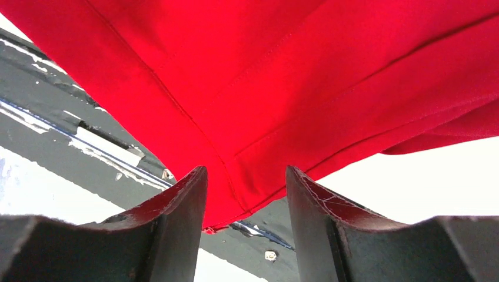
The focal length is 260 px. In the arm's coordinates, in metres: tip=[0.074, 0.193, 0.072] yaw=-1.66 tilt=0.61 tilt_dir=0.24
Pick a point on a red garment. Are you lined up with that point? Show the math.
Red garment: pixel (310, 84)
Spot straight below the gripper: (259, 145)
Error right in the picture ≈ 0.035 m
Error up in the picture ≈ 0.046 m
Picture right, in the arm's axes = (cos(yaw), sin(yaw)) = (cos(-1.66), sin(-1.66)) = (-0.089, -0.996)
Picture up, in the arm's axes = (-sin(yaw), cos(yaw)) = (0.996, -0.089)
Move = error right × picture right + error up × picture up = 0.035 × (-0.089, -0.996) + 0.046 × (0.996, -0.089) = (0.043, -0.039) m
Target = tip + move = (0.074, 0.193) + (0.043, -0.039) = (0.117, 0.154) m
Length of the move = √(0.043² + (-0.039)²) = 0.058 m
Lined up (within 0.02 m)? 0.058 ≥ 0.02, so no
